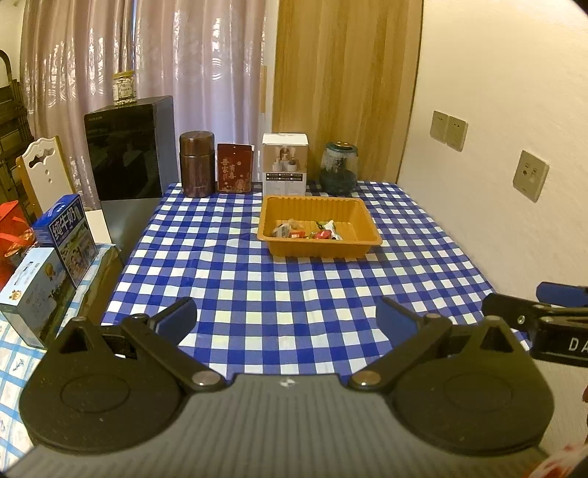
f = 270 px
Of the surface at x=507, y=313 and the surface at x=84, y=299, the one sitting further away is the surface at x=84, y=299.
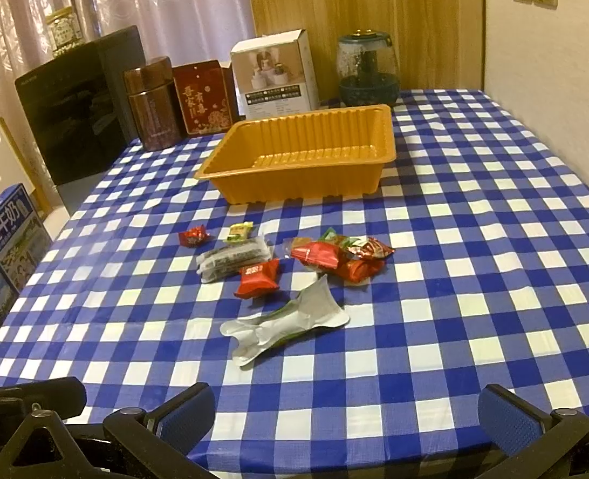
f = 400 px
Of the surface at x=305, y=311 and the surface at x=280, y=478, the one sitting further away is the surface at x=305, y=311.
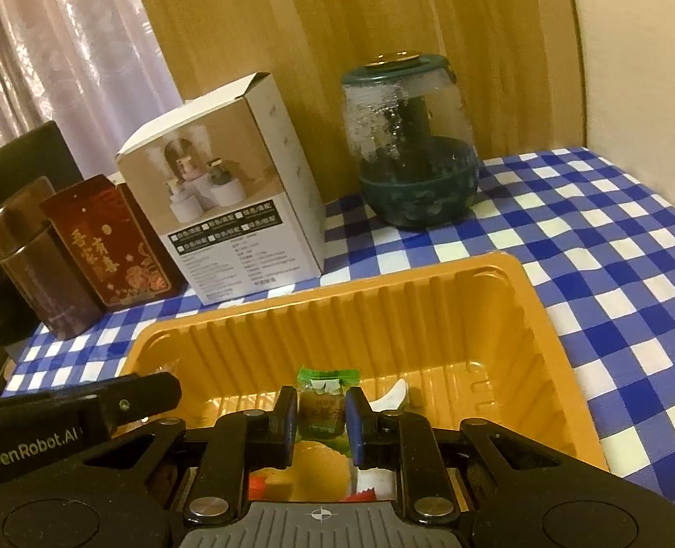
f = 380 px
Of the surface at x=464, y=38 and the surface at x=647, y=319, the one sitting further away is the surface at x=464, y=38.
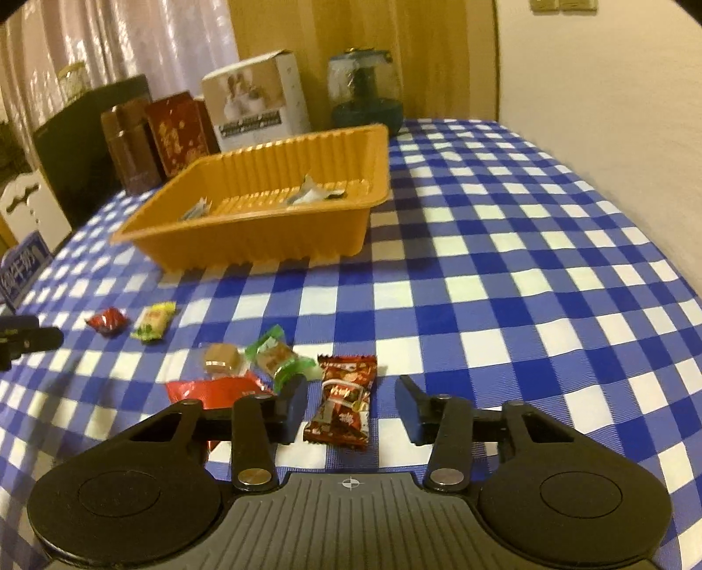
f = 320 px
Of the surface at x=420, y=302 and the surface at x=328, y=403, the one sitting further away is the surface at x=420, y=302.
